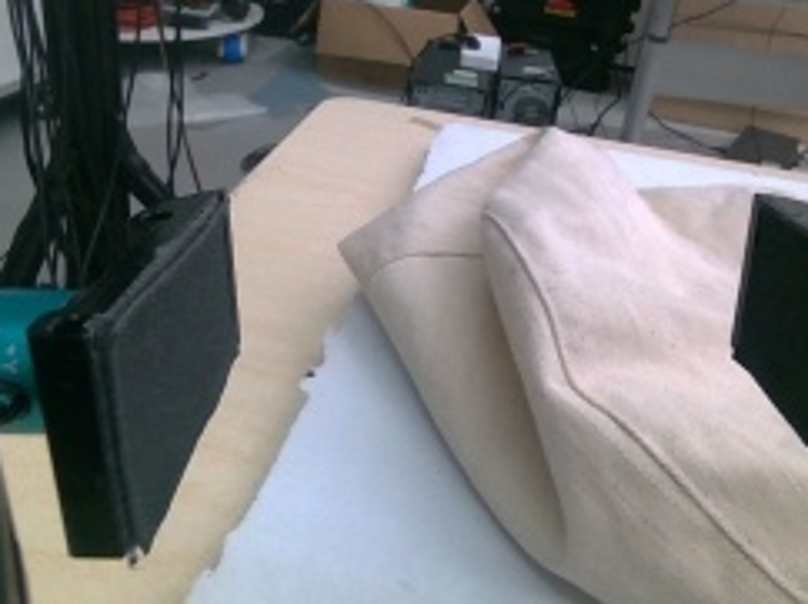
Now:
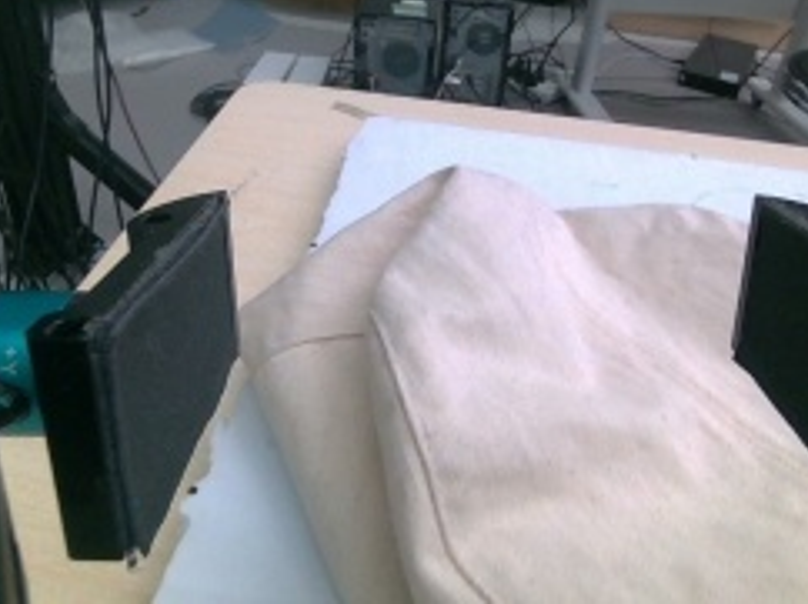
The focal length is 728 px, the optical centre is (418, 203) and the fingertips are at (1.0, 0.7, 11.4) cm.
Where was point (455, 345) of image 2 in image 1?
[565, 237]
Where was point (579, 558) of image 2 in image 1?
[684, 404]
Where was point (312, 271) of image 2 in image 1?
[419, 202]
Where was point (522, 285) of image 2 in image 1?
[618, 212]
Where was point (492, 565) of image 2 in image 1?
[609, 393]
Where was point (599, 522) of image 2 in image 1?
[699, 387]
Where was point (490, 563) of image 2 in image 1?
[607, 392]
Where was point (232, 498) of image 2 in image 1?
[345, 382]
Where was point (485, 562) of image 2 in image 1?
[603, 391]
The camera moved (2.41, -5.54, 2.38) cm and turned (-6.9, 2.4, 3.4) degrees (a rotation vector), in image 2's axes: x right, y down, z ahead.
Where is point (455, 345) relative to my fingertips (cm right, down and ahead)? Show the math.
In image 1: (565, 237)
Lens distortion: small
Corrected for the turn = (565, 237) rotated by (6.9, -2.4, -3.4) degrees = (533, 141)
Disparity in y = 141 - 345 = -204 px
Pixels from centre = 141 - 203 = -62 px
Depth = (focal length × move down - pixels from centre × move ahead) / disparity = (728 × (-5.54) - (-62) × 2.38) / (-204) = (-4033.12 - (-147.56)) / (-204) = -3885.56 / (-204) = 19.0 cm
Right of the camera = (x - centre x) × depth / focal length = (455 - 418) × 19.0 / 728 = 1.0 cm
Down from the camera = (y - centre y) × depth / focal length = (345 - 203) × 19.0 / 728 = 3.7 cm
From the fingertips = (right, down, depth) - fingertips = (1.0, 3.7, 19.0) - (1.0, 0.7, 11.4) = (0.0, 3.0, 7.6) cm
Between the fingers? no
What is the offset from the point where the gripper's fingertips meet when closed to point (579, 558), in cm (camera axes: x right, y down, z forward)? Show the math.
In image 1: (684, 404)
Lens distortion: small
Corrected for the turn = (684, 404) rotated by (6.9, -2.4, -3.4) degrees = (652, 296)
Disparity in y = 296 - 558 = -262 px
Pixels from centre = 296 - 203 = 93 px
Depth = (focal length × move down - pixels from centre × move ahead) / disparity = (728 × (-5.54) - 93 × 2.38) / (-262) = (-4033.12 - 221.34) / (-262) = -4254.46 / (-262) = 16.2 cm
Right of the camera = (x - centre x) × depth / focal length = (579 - 418) × 16.2 / 728 = 3.6 cm
Down from the camera = (y - centre y) × depth / focal length = (558 - 203) × 16.2 / 728 = 7.9 cm
From the fingertips = (right, down, depth) - fingertips = (3.6, 7.9, 16.2) - (1.0, 0.7, 11.4) = (2.6, 7.2, 4.8) cm
Between the fingers? no
